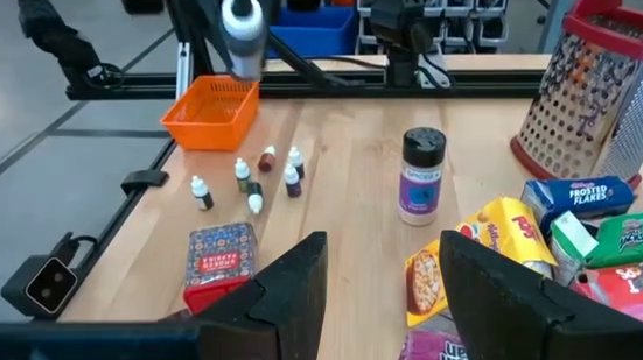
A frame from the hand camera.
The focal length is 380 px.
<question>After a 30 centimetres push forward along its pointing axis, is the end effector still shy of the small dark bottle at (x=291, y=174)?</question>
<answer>Yes.</answer>
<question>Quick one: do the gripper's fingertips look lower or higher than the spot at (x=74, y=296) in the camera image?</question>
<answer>Higher.</answer>
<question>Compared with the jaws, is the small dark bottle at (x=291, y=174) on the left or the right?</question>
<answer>Left.</answer>
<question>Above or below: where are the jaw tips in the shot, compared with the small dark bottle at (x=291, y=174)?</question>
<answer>Below.</answer>
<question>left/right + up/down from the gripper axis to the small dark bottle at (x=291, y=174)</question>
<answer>8.1 centimetres to the left; 10.4 centimetres down.</answer>
